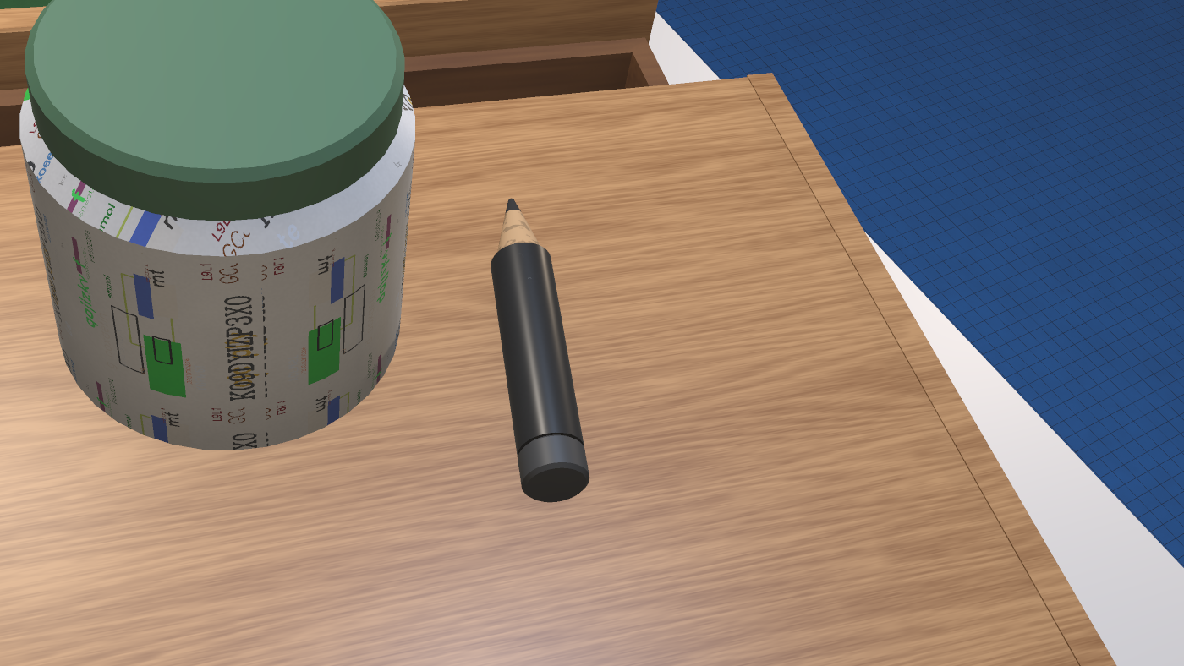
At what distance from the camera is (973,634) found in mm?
363

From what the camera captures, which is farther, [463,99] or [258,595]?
[463,99]

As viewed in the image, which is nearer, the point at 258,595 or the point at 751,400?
the point at 258,595

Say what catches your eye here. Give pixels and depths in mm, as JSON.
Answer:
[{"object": "jar", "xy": [221, 208], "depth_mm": 298}]

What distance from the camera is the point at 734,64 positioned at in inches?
86.66

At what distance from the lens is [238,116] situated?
303 millimetres

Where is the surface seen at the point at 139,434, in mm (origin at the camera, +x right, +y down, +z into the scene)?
(-114, 26, 363)

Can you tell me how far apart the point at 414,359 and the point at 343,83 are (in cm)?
9.9

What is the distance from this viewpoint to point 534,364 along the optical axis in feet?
1.231

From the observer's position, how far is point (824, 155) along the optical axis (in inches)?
82.51

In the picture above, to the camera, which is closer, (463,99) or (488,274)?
(488,274)

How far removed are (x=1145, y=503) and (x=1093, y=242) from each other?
0.452 metres

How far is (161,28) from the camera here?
1.042ft

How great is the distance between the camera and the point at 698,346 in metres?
0.411

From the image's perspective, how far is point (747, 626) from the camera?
0.354 m

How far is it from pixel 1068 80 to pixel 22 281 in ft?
7.086

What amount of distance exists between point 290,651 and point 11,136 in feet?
0.815

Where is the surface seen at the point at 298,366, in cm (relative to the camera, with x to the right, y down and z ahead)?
(-6.9, 0.8, 34.0)
